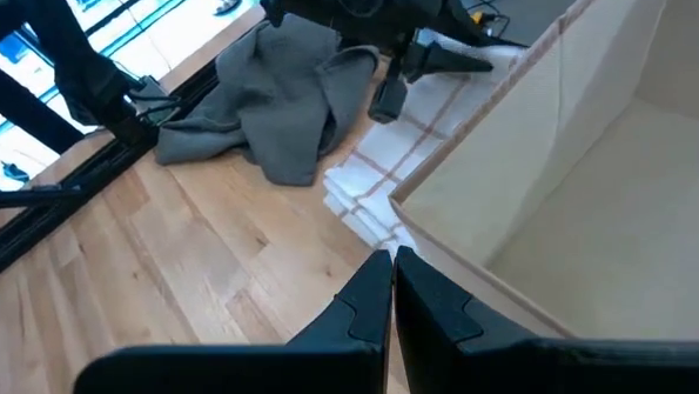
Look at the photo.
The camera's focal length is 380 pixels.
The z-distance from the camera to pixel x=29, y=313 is 545 millimetres.
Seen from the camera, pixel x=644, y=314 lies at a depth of 292 millimetres.
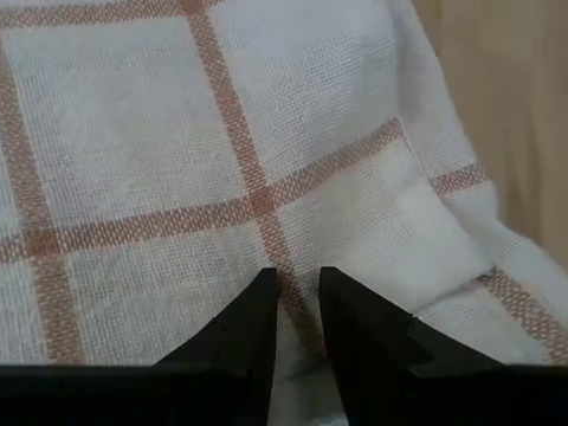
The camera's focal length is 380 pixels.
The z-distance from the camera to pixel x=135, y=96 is 107 millimetres.
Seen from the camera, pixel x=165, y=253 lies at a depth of 99 millimetres.
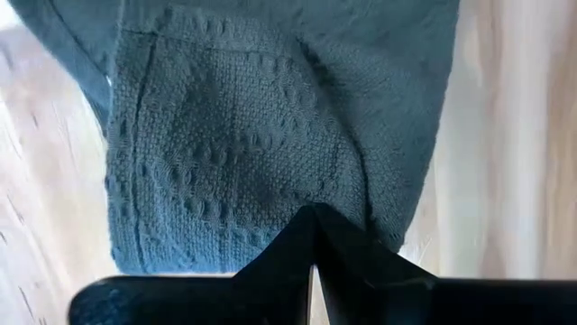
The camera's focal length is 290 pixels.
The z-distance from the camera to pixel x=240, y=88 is 112 millimetres.
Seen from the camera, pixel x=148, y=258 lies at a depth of 112 millimetres.
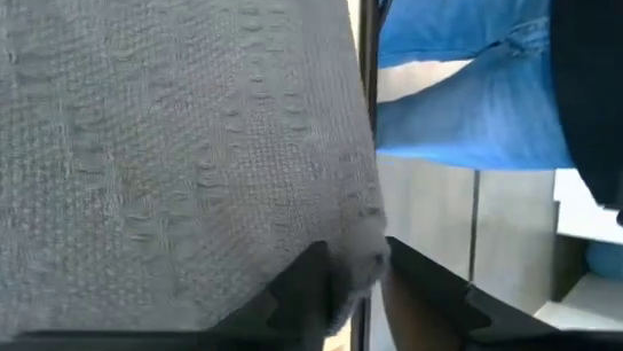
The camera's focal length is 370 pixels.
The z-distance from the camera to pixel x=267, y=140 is 124 millimetres.
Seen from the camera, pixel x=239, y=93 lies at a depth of 126 millimetres.
